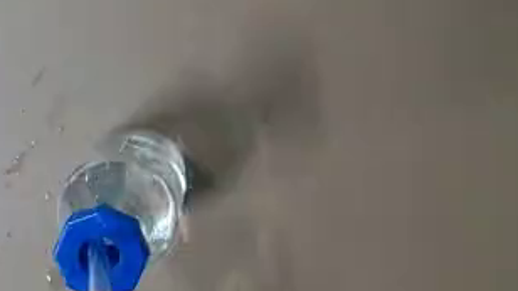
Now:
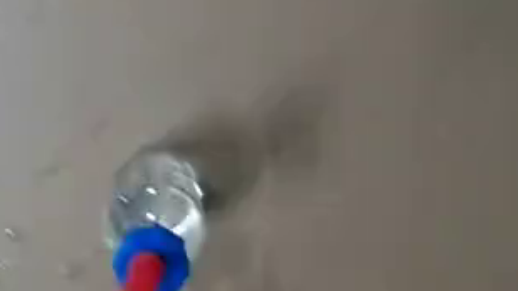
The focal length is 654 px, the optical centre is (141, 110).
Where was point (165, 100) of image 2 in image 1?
[131, 71]
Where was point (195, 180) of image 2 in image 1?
[174, 157]
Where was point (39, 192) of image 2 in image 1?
[6, 192]
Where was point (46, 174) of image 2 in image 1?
[11, 171]
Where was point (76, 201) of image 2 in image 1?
[48, 198]
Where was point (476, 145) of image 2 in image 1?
[511, 81]
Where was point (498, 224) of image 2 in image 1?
out of view
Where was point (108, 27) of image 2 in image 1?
out of view
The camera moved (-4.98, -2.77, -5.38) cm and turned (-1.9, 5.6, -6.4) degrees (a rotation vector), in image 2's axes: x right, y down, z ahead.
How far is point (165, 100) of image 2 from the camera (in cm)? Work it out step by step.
Match in image 1: (131, 71)
Lens distortion: small
With the camera's turn undone = (131, 71) rotated by (1.9, -5.6, 6.4) degrees = (72, 44)
Disparity in x = 72 - 165 = -93 px
Pixels from centre = 72 - 141 = -69 px
Depth = (focal length × move right - pixels from centre × move ahead) / disparity = (654 × (-4.98) - (-69) × (-5.38)) / (-93) = (-3256.92 - 371.22) / (-93) = -3628.14 / (-93) = 39.0 cm
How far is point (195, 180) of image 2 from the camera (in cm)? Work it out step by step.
Match in image 1: (174, 157)
Lens distortion: small
With the camera's turn undone = (174, 157) rotated by (1.9, -5.6, 6.4) degrees = (106, 135)
Disparity in x = 106 - 195 = -89 px
Pixels from centre = 106 - 141 = -35 px
Depth = (focal length × move right - pixels from centre × move ahead) / disparity = (654 × (-4.98) - (-35) × (-5.38)) / (-89) = (-3256.92 - 188.3) / (-89) = -3445.22 / (-89) = 38.7 cm
